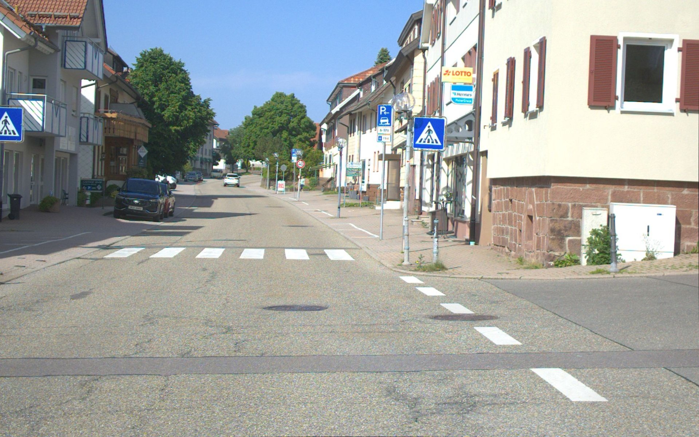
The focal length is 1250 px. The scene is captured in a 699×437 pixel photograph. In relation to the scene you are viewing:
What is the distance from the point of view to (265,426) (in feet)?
25.7

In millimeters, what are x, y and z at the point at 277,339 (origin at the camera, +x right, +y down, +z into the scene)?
(-684, 1230, 12343)

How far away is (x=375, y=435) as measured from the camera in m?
7.59

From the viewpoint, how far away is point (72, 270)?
73.7 feet

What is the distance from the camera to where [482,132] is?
32.3 metres

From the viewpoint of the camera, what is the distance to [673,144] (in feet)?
73.4

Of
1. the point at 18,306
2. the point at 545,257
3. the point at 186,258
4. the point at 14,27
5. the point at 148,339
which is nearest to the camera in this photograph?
the point at 148,339

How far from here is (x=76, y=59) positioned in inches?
1990

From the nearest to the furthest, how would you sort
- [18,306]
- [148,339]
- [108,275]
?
[148,339]
[18,306]
[108,275]

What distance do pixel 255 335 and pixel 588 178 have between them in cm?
1131

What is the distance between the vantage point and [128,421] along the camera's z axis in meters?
7.96

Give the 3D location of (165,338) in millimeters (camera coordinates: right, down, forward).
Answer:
(-1796, 1227, 12340)

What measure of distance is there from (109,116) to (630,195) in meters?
40.9

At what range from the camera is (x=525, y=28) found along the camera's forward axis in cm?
2712

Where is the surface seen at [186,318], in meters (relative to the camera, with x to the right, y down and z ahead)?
(-1.86, 1.19, 14.43)

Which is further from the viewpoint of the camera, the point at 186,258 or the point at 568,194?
the point at 186,258

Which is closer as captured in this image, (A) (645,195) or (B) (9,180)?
(A) (645,195)

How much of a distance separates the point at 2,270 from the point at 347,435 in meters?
15.1

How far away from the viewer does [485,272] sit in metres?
22.0

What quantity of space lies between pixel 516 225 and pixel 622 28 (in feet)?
23.3

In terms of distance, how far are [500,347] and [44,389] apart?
175 inches

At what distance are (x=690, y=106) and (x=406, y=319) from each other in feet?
33.9

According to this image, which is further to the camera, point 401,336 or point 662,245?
point 662,245
